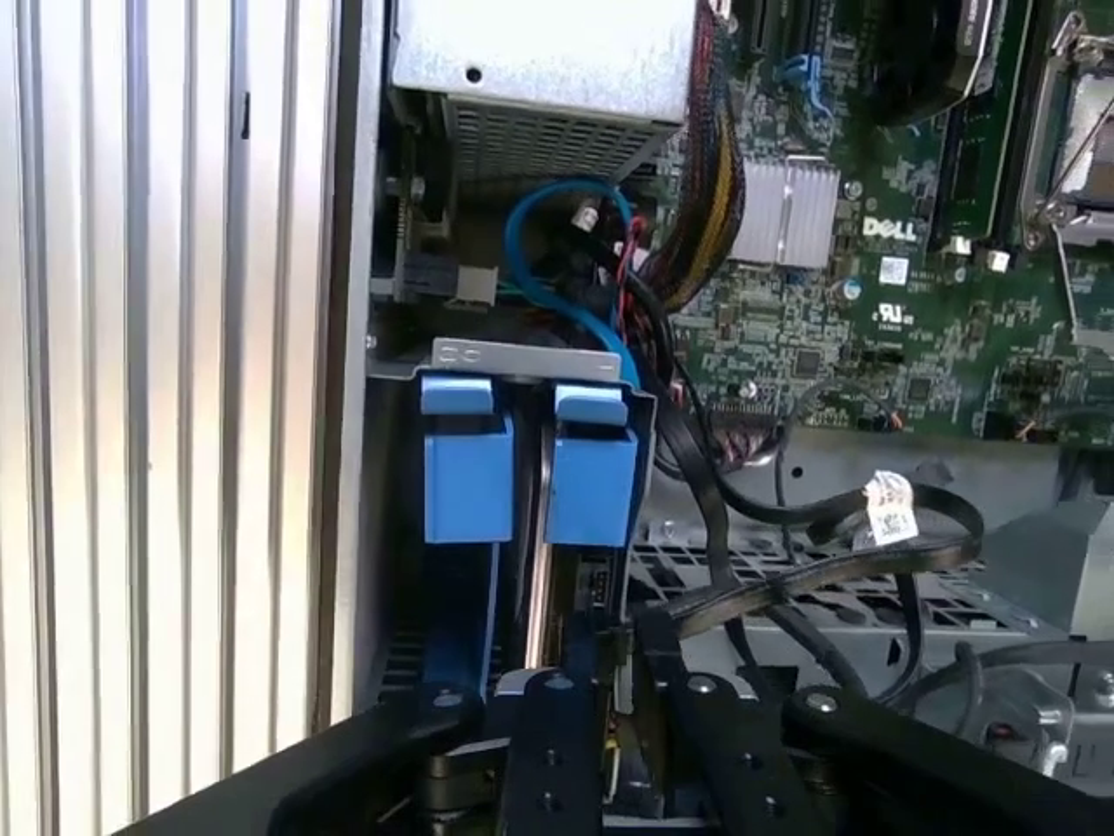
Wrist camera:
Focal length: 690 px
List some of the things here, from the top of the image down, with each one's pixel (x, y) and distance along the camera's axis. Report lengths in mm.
1. black cooling fan: [930, 54], 239 mm
2. blue cable: [794, 70], 275 mm
3. silver heatsink: [530, 91], 141 mm
4. silver heatsink: [789, 218], 288 mm
5. multicolored wire bundle: [707, 223], 218 mm
6. blue cable: [535, 291], 219 mm
7. green motherboard: [961, 345], 318 mm
8. black flat cable: [691, 460], 205 mm
9. black flat cable: [695, 612], 187 mm
10. black flat cable: [789, 620], 238 mm
11. black flat cable: [1067, 652], 250 mm
12. black flat cable: [966, 657], 223 mm

